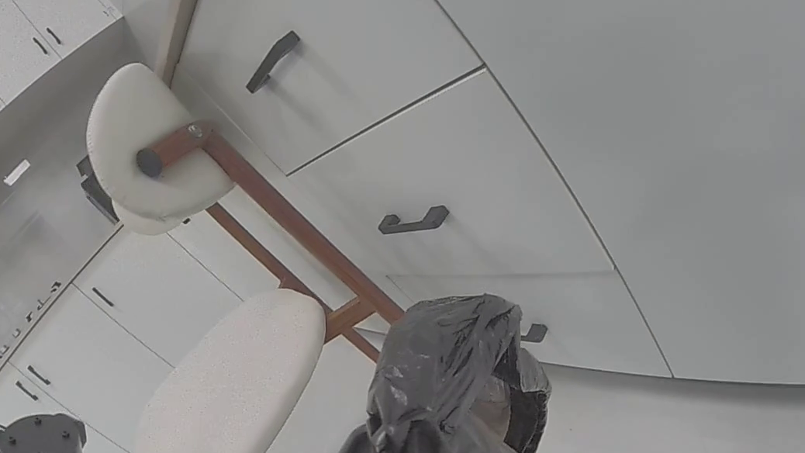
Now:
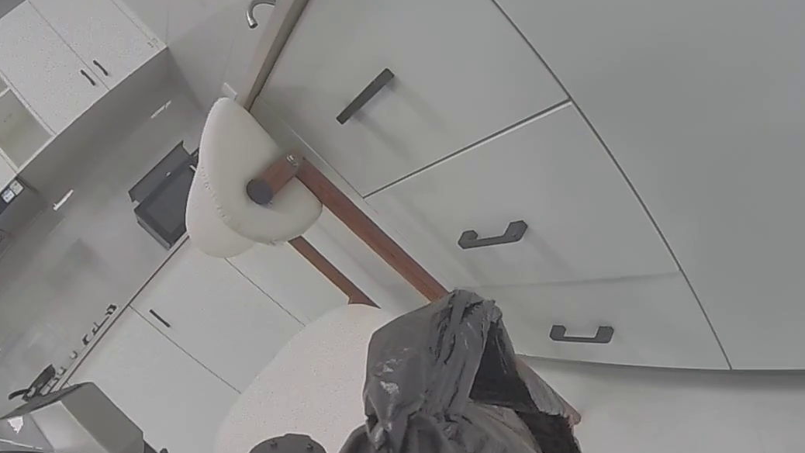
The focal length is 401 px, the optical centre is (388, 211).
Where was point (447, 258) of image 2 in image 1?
[373, 244]
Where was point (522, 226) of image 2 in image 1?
[442, 212]
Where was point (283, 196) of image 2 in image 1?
[179, 169]
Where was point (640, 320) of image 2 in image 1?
[574, 319]
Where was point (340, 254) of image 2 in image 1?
[275, 235]
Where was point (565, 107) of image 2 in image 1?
[479, 75]
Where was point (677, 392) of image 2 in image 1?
[617, 394]
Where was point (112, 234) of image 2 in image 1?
[63, 209]
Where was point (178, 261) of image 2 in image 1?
[122, 238]
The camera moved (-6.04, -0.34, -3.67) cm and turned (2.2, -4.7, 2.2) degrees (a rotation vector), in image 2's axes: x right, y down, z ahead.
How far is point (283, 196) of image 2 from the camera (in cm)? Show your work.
Match in image 1: (179, 169)
Lens distortion: too large to triangulate
Estimated depth ≈ 41.9 cm
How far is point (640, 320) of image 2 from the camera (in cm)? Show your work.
Match in image 1: (574, 319)
Lens distortion: too large to triangulate
Estimated depth ≈ 44.4 cm
